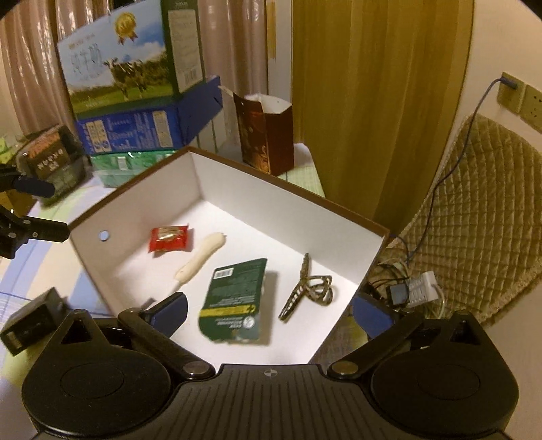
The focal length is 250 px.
Query: Which sits further from the lens, the spot at pixel (x=194, y=204) or the card seen at (x=235, y=299)? Answer in JSON.
Result: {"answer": "spot at pixel (x=194, y=204)"}
Query: Measure the card seen at (x=235, y=299) to the spot at pixel (x=164, y=292), straight line. Report lengths in centimetres. Answer in JSON.
Result: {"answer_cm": 11.6}
Query: Estimate how far from the lens the spot at pixel (x=246, y=308) is. Report lengths in centimetres. Answer in JSON.
Result: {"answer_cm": 28.5}
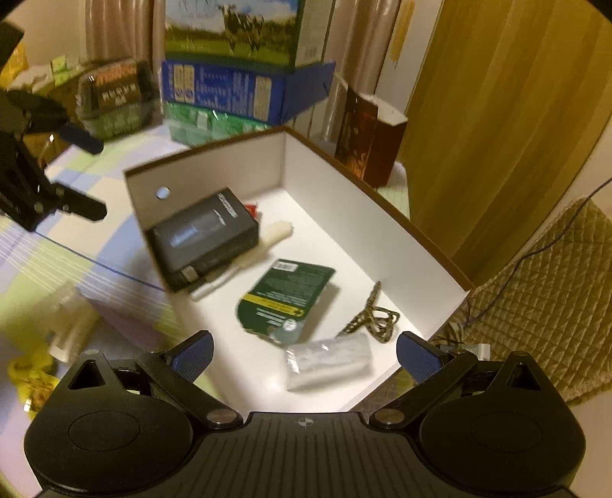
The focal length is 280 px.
Query: Which sits further from the lens, the spot at pixel (x=236, y=467) or the green card seen at (x=287, y=299)? Answer in JSON.
Result: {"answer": "green card seen at (x=287, y=299)"}
Query: Measure the spot at pixel (x=532, y=225) to the green card seen at (x=287, y=299), straight line. Report lengths in centimetres. Answer in JSON.
Result: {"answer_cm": 76.7}
Query: Estimate how far from the lens the black shaver box seen at (x=202, y=238) is. Report lengths in centimetres. Answer in JSON.
Result: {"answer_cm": 31.6}
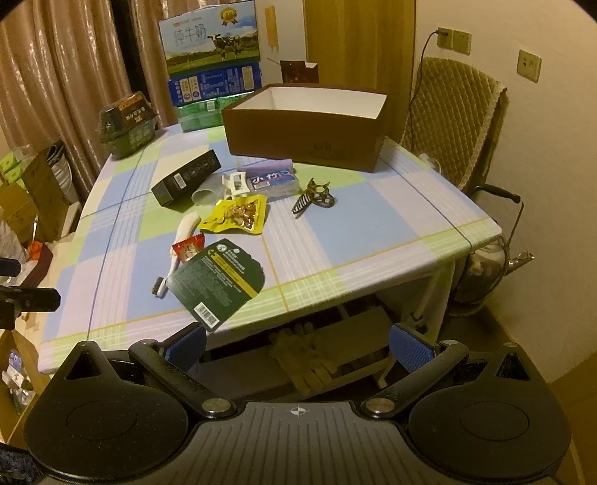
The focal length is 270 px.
Query: Which sits further from the lens, the kettle seen at (x=484, y=272) or the padded chair seen at (x=455, y=123)? Answer in JSON.
Result: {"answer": "padded chair"}
Query: Measure the dark green packet seen at (x=218, y=279) to the kettle seen at (x=484, y=272), straight line. Report lengths in centimetres. Answer in JSON.
Result: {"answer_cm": 60.4}
Query: Estimate how far from the lens the white toothbrush seen at (x=184, y=228) is. Report lengths in centimetres. Answer in JSON.
Result: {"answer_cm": 41.0}
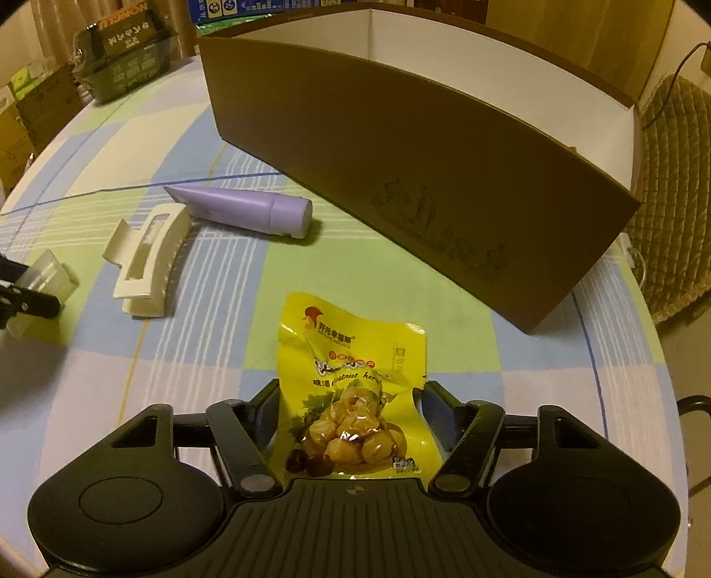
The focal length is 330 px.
Query: Which sits further from the lens, the purple tube seen at (x=244, y=208) or the brown open cardboard box seen at (x=422, y=177)? Answer in JSON.
Result: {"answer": "purple tube"}
Query: Measure the purple tube seen at (x=244, y=208) to the brown open cardboard box seen at (x=422, y=177), straight line. Report lengths in centimetres. Answer in JSON.
Result: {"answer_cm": 11.8}
Query: Estimate how far from the lens the spot at pixel (x=529, y=345) is. Report lengths in centimetres. Answer in JSON.
Result: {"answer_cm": 19.0}
